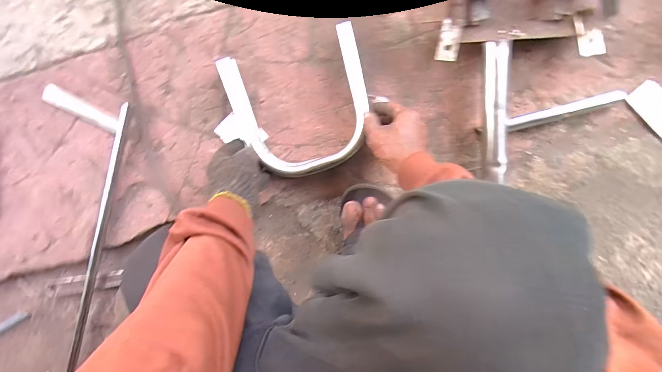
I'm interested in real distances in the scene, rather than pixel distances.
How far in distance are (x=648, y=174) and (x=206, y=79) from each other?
2.398 ft

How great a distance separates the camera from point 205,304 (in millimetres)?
272

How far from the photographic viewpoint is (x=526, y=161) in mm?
513

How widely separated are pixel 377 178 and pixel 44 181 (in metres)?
0.606

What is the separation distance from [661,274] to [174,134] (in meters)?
0.845

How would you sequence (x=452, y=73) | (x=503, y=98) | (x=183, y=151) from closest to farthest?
(x=503, y=98) < (x=452, y=73) < (x=183, y=151)

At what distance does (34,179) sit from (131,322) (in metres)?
0.520

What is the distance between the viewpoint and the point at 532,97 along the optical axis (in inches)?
19.90

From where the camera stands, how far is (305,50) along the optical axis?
0.518m

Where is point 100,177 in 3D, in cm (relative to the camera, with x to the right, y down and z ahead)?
(-41.7, -1.5, 57.1)

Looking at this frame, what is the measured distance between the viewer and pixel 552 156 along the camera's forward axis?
508 millimetres

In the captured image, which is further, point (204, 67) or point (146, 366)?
point (204, 67)

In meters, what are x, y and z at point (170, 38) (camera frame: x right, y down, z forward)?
(-0.270, -0.247, 0.529)

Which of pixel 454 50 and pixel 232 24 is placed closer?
pixel 454 50

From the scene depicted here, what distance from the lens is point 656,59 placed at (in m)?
0.473

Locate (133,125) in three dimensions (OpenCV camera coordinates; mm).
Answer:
(-343, -104, 547)

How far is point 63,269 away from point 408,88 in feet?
2.419

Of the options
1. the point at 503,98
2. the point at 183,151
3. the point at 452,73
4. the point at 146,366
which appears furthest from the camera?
the point at 183,151

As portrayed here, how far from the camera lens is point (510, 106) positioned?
0.520m

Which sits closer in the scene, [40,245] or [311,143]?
[311,143]

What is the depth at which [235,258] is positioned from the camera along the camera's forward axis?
12.97 inches

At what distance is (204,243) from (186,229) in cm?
3.5

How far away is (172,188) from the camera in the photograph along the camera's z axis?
562 mm
